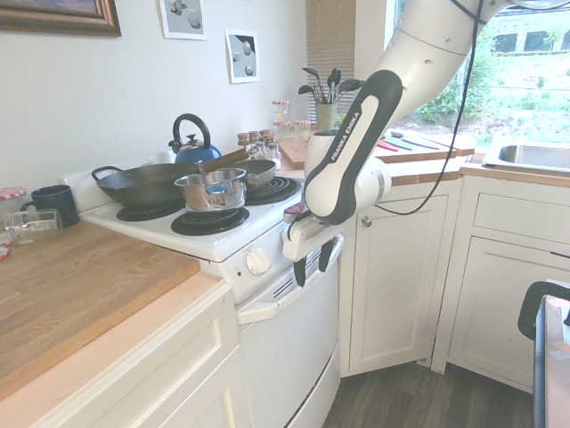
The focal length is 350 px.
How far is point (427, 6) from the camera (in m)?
0.456
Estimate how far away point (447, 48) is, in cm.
46.8
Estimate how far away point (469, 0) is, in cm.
43.7
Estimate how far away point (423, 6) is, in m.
0.459
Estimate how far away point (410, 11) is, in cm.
47.8
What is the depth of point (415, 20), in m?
0.470
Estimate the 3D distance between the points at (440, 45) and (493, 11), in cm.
7.0
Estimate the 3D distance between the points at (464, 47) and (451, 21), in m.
0.044
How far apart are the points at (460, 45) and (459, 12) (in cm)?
4.2
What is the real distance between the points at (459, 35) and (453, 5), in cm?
3.6
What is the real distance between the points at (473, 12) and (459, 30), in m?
0.025
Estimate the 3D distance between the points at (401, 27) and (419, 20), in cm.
3.1
